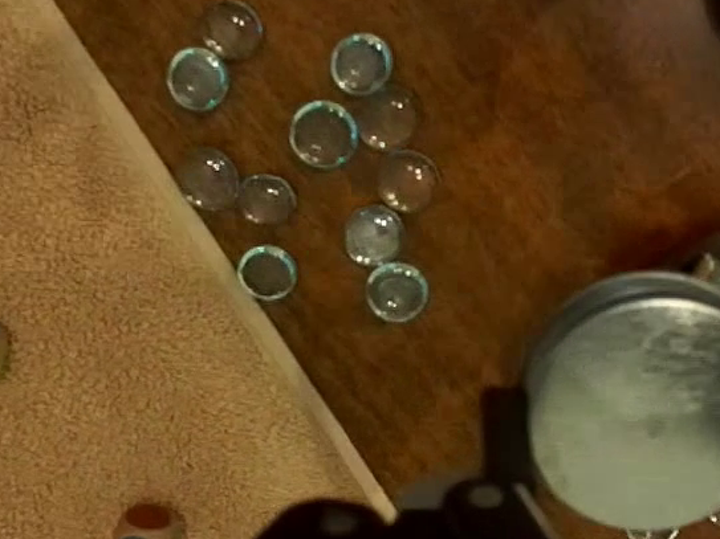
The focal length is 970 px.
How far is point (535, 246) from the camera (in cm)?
32.2
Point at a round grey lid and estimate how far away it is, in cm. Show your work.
Position in the image: (649, 376)
Edge pixels: (639, 273), (667, 527)
Size in pixels = sqrt((667 - 639)**2 + (527 - 273)**2) = 256 px
Physical size ~ 4.4 cm
Depth = focal length * physical size / size in pixels = 970 * 4.4 / 256 = 16.7 cm
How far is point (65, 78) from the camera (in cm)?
30.1
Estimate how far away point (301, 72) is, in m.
0.303
